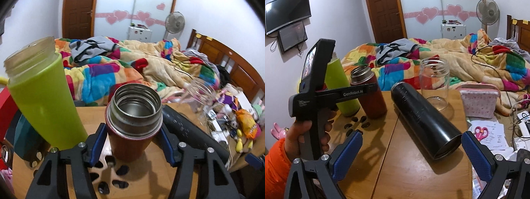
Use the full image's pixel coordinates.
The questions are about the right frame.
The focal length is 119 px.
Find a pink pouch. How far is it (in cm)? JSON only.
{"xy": [480, 100], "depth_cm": 41.1}
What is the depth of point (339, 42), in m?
1.588
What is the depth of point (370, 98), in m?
0.262
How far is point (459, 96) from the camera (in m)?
0.320
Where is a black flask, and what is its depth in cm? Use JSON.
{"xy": [425, 119], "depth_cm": 19.2}
